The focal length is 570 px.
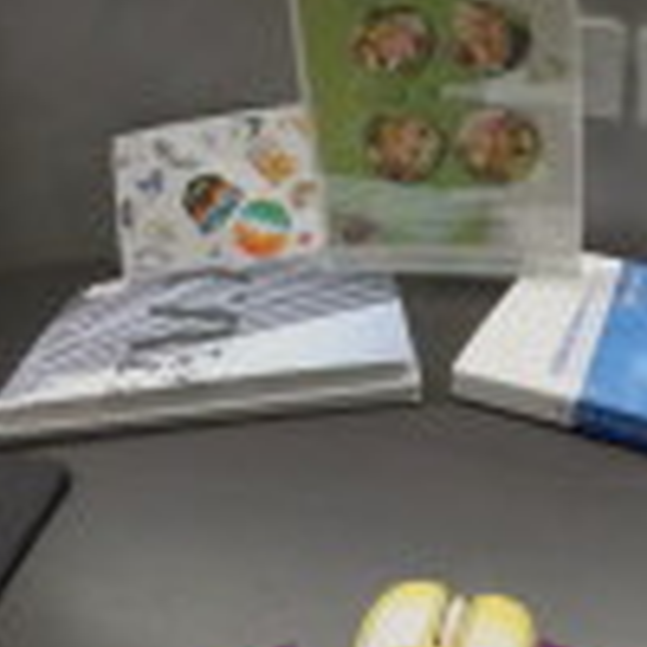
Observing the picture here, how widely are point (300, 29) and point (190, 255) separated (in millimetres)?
240

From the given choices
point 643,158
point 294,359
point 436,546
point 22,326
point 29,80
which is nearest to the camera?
point 436,546

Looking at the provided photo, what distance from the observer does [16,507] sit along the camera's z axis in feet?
0.893

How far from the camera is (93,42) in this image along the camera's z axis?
1.751 feet

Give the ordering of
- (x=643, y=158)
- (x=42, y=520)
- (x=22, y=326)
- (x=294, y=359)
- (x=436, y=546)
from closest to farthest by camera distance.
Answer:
(x=436, y=546) → (x=42, y=520) → (x=294, y=359) → (x=643, y=158) → (x=22, y=326)

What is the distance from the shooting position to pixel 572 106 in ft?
1.196

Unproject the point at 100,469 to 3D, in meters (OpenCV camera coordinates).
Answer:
(-0.131, 0.077, 0.302)

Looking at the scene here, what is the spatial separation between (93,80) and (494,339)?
51.6 centimetres

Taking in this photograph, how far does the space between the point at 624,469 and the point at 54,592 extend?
0.292 m

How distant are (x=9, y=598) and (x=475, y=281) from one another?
1.351ft

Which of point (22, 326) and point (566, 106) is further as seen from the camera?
point (22, 326)

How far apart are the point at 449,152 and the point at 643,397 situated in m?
0.237

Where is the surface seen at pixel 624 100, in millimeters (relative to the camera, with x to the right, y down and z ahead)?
(242, -204, 407)

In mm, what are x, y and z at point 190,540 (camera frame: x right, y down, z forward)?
(-65, 98, 248)

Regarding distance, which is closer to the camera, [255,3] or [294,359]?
[294,359]

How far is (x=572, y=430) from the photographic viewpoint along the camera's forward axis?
0.941 feet

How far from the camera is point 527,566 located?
0.693ft

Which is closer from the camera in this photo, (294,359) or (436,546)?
(436,546)

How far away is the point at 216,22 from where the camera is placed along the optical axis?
0.491 m

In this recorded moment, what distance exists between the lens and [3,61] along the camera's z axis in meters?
0.575

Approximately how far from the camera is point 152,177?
20.99 inches

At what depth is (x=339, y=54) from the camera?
40.6 cm

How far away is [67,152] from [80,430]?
416 mm
